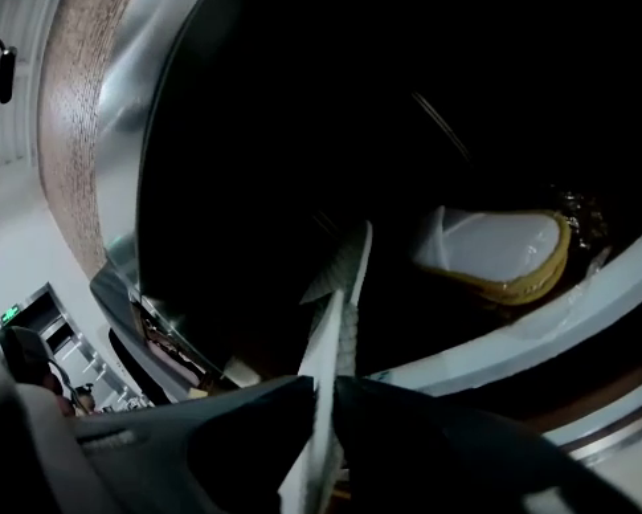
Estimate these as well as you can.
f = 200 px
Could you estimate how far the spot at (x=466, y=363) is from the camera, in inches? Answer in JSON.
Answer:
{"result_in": 4.3}
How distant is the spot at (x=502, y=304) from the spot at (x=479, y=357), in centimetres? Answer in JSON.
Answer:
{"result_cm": 4.7}
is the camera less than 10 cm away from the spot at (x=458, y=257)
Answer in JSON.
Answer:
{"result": false}
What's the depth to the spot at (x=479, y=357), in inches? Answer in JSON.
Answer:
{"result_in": 4.1}
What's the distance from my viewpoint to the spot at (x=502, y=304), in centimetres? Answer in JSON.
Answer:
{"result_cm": 11.7}
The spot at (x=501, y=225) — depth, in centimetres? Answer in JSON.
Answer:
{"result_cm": 13.6}
